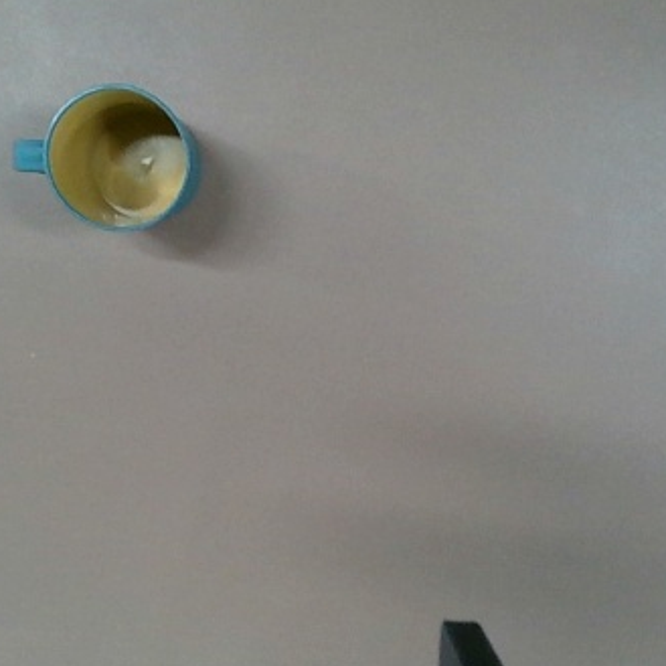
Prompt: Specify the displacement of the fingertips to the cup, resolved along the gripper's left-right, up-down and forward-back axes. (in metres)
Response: left by 0.089 metres / up by 0.150 metres / forward by 0.390 metres

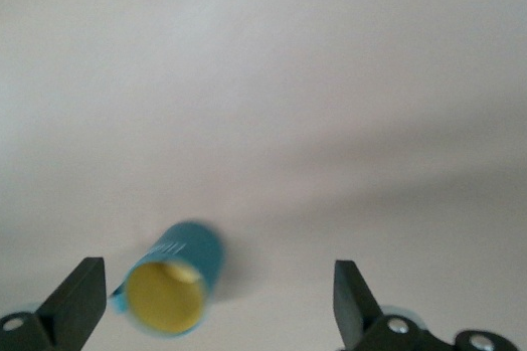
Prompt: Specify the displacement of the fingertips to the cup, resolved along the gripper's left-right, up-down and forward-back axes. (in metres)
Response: left by 0.075 metres / down by 0.140 metres / forward by 0.227 metres

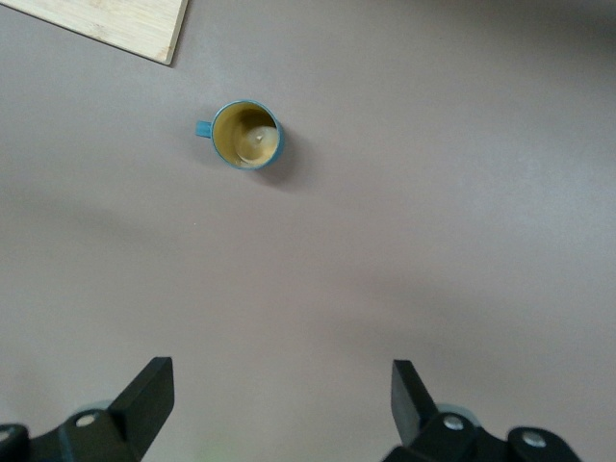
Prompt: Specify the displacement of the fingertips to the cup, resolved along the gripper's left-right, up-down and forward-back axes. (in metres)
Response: left by 0.079 metres / up by 0.161 metres / forward by 0.388 metres

